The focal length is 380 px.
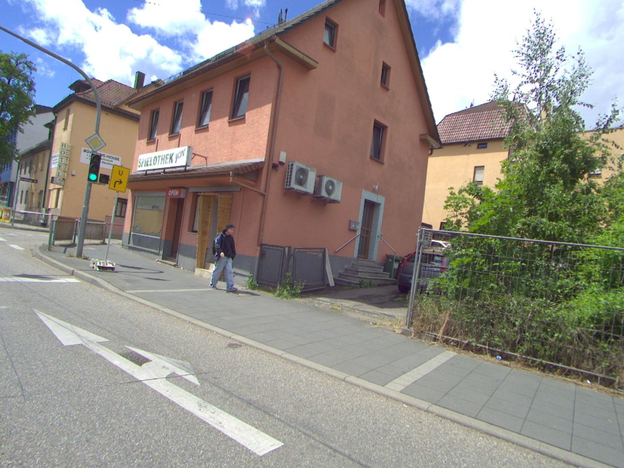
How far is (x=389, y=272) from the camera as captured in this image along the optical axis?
1464 cm

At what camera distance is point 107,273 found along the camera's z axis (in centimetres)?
976

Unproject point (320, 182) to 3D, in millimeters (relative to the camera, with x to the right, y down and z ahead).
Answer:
(266, -1494, 11682)

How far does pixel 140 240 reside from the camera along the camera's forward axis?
1627cm

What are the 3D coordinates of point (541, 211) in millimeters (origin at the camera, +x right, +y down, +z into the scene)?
(4761, -450, 7870)

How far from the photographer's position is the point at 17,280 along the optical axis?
310 inches

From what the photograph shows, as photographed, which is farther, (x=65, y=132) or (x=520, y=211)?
(x=65, y=132)

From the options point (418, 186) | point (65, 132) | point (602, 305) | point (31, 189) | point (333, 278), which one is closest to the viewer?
point (602, 305)

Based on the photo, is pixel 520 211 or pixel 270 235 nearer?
pixel 520 211

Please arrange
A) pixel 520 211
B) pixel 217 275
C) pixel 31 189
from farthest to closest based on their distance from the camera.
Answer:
pixel 31 189 > pixel 217 275 > pixel 520 211

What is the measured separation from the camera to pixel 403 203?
616 inches

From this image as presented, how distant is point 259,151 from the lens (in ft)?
36.0

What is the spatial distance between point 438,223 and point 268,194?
26291 millimetres

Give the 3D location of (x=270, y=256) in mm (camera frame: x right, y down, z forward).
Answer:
(-1175, 613, 10953)

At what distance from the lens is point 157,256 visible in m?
14.9

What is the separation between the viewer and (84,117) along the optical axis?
26.3 meters

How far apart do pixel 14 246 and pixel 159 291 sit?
30.5ft

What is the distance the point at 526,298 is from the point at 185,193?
36.6ft

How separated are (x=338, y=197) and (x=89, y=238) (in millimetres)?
12263

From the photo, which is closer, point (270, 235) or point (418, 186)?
point (270, 235)

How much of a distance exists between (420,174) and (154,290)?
11917 millimetres

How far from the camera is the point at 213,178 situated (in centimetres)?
1118

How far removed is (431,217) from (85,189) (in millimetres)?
27289
